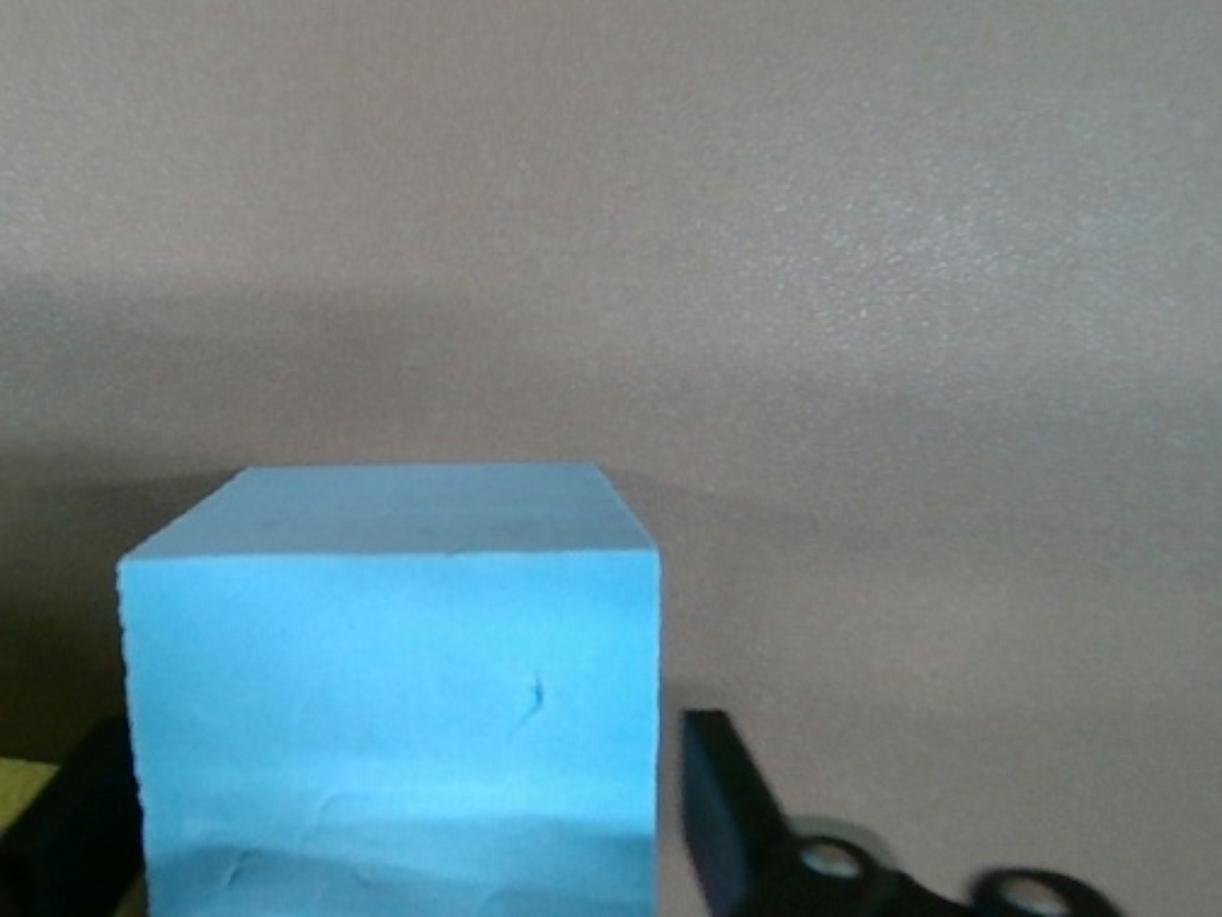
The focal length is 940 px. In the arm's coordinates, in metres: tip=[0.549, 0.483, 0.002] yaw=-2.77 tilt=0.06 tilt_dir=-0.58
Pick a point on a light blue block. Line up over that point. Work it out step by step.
Light blue block: pixel (396, 716)
Spot straight below the gripper: (417, 733)
Gap right in the picture: about 0.003 m
Gap up in the picture: about 0.028 m
Picture right, in the arm's axes = (cos(yaw), sin(yaw)) = (cos(-2.77), sin(-2.77)) = (-0.932, -0.363)
Picture up, in the arm's axes = (-sin(yaw), cos(yaw)) = (0.363, -0.932)
Move = gap right * picture right + gap up * picture up = 0.003 * (-0.932, -0.363) + 0.028 * (0.363, -0.932) = (0.007, -0.027) m
Target = tip + move = (0.549, 0.483) + (0.007, -0.027) = (0.556, 0.456) m
Length of the move = sqrt(0.007^2 + (-0.027)^2) = 0.028 m
Lined up already (within 0.02 m)? 0.028 >= 0.02, so no
